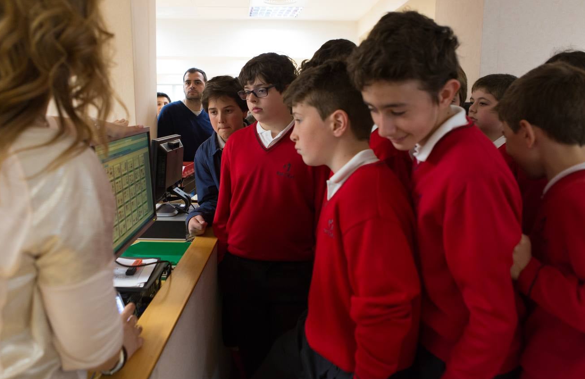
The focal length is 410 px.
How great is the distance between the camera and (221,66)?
23.7 ft

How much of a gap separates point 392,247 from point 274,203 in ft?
2.21

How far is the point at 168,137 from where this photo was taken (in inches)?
73.2

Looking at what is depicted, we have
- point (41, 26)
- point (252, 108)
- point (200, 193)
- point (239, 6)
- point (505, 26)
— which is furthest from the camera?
point (239, 6)

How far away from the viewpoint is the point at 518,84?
1.01m

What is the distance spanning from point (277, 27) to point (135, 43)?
5101mm

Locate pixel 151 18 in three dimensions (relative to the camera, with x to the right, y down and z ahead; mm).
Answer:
(-898, -1093, 2583)

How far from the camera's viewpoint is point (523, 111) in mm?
978

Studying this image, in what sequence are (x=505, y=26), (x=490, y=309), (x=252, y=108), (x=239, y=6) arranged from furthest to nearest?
1. (x=239, y=6)
2. (x=505, y=26)
3. (x=252, y=108)
4. (x=490, y=309)

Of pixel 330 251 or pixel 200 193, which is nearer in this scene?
pixel 330 251

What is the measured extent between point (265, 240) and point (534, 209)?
88 centimetres

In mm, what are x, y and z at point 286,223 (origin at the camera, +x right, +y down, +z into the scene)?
(-20, 125, 1503)

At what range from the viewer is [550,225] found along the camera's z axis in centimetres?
92

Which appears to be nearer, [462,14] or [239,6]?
[462,14]

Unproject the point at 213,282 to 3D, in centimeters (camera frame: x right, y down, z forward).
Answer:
(-32, 38, 166)

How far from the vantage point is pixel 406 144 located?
94cm

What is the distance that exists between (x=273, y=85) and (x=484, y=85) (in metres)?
1.04

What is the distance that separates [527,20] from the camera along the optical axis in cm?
301

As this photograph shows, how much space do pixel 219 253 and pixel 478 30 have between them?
2621 millimetres

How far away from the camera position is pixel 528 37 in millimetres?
3034

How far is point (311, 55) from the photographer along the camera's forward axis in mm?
6926

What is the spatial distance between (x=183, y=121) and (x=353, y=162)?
2.51 meters
